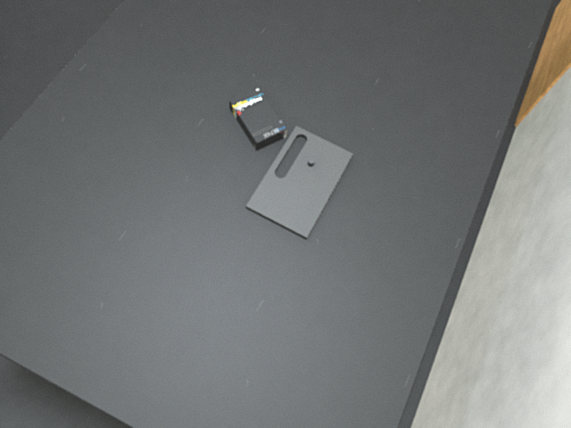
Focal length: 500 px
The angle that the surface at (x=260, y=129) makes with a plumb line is 90 degrees.
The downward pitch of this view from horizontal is 66 degrees.
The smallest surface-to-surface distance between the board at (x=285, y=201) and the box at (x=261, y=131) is 0.2 inches.
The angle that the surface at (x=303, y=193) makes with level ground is 0 degrees.
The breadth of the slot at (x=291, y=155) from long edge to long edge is 0.8 inches.
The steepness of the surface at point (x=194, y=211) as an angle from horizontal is 0 degrees.
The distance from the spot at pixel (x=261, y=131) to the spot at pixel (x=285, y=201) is 5.1 inches.
